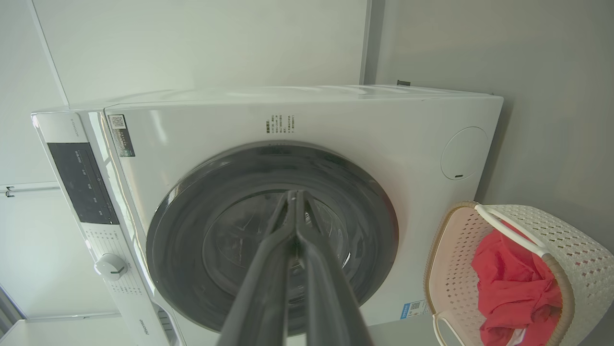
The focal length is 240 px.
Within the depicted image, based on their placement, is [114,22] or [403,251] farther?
[114,22]

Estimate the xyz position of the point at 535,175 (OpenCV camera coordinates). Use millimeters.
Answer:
(413, -28, 414)

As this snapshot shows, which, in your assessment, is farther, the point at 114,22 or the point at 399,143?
the point at 114,22

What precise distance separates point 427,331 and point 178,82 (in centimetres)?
128.3

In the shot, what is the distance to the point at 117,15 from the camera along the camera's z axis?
2.554 ft

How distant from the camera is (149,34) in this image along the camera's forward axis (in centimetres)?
82.1

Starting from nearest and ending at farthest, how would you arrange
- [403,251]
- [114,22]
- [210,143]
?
[210,143]
[403,251]
[114,22]

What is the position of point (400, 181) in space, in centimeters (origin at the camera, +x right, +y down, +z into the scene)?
(18.4, -1.8, 46.9)

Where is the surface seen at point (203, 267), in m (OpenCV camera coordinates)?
(-0.217, 0.159, 0.482)

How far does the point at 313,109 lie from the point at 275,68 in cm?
64.5

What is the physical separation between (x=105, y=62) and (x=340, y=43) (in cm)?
89.0

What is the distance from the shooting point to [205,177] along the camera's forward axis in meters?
0.39

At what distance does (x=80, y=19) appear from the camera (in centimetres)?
76.5

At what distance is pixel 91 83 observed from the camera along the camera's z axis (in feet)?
2.84

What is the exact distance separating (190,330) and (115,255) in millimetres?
264

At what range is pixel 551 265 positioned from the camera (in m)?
0.28

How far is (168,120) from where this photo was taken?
365 millimetres

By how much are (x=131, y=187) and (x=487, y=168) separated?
719 mm

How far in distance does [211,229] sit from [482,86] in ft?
2.16

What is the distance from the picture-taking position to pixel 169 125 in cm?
36.8

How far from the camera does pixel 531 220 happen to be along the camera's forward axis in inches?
13.69

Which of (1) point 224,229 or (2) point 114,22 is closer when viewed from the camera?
(1) point 224,229

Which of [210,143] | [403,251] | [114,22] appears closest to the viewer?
[210,143]
